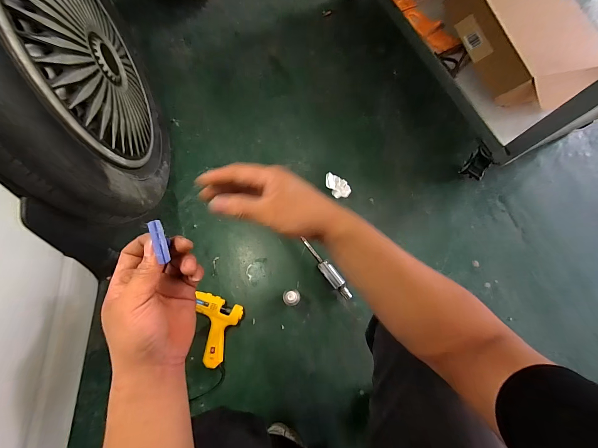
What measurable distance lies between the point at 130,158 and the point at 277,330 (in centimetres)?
54.5

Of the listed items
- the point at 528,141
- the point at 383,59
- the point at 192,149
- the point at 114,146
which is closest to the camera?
the point at 114,146

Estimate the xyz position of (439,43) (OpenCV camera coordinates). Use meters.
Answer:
(0.410, -0.529, 0.763)

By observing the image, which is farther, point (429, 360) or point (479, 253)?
point (479, 253)

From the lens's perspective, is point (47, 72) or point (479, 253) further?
point (479, 253)

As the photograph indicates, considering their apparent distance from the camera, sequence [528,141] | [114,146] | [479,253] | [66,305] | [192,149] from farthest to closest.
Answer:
[192,149] > [479,253] > [528,141] > [114,146] > [66,305]

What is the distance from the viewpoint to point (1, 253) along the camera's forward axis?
0.283m

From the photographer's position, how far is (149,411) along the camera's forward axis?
240 millimetres

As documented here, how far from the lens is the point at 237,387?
0.656m

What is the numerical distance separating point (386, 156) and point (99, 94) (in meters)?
0.706

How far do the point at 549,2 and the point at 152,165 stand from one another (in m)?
1.188

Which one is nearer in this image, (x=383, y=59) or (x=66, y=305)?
(x=66, y=305)

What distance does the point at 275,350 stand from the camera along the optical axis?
2.240 ft

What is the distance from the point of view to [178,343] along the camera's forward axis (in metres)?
0.279

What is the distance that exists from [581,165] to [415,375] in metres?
0.918

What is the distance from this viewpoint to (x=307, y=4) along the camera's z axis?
3.467 feet

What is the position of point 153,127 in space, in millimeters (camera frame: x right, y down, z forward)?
(-416, -277, 744)

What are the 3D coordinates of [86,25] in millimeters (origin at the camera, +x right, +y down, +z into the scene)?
(-402, -375, 492)

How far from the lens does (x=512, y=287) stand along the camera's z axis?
2.330 feet

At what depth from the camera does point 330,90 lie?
2.946 ft

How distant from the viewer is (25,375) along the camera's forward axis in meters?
0.291

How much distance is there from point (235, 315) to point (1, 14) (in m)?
0.652

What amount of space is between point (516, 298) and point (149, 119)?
1.114 meters
